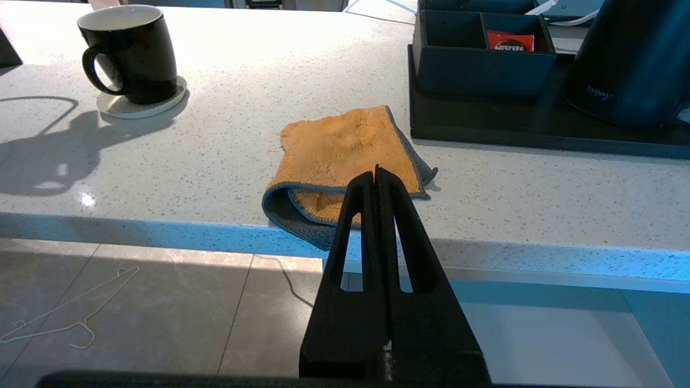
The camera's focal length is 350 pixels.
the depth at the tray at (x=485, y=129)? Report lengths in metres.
0.360 meters.
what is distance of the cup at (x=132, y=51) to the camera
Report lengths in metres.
0.384 meters.
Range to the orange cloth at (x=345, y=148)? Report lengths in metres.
0.333 meters.
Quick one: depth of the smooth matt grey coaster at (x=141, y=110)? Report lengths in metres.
0.408 meters.
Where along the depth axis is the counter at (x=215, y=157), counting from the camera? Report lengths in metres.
0.358 meters.
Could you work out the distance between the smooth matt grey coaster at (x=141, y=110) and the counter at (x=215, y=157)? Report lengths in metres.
0.134 meters.
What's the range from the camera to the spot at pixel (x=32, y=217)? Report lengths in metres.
0.304 meters.
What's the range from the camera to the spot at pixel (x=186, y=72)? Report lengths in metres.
0.487 meters.
